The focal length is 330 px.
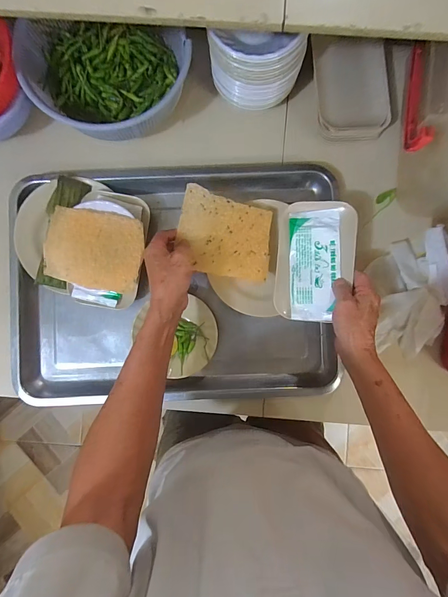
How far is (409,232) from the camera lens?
50.4cm

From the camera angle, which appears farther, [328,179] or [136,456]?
[328,179]

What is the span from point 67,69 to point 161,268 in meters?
0.34

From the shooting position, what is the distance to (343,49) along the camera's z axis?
453 millimetres

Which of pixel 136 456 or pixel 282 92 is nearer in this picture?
pixel 136 456

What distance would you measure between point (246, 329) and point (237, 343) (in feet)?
0.09

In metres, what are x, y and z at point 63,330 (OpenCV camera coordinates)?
(-0.250, 0.049, 0.510)

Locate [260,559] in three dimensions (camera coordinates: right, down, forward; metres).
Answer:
(0.025, 0.181, 0.228)

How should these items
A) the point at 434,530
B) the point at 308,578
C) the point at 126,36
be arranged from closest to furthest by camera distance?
the point at 308,578 → the point at 434,530 → the point at 126,36

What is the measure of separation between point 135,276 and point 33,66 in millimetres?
309

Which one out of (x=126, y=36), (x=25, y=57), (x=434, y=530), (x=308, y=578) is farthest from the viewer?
(x=126, y=36)

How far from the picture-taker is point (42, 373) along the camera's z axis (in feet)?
1.65

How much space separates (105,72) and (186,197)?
22.8 cm

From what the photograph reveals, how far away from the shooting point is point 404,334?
49.5 cm

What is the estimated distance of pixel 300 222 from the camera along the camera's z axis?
462mm

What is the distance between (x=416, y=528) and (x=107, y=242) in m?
0.48

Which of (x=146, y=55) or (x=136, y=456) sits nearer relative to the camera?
(x=136, y=456)

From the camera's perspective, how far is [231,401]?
512 millimetres

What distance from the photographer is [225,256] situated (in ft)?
1.51

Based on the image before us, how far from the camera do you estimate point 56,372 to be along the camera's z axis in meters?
0.51

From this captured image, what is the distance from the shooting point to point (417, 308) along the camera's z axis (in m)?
0.47

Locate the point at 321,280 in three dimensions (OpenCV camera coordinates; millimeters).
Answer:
(134, -24, 451)

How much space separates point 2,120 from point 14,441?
4.325 feet
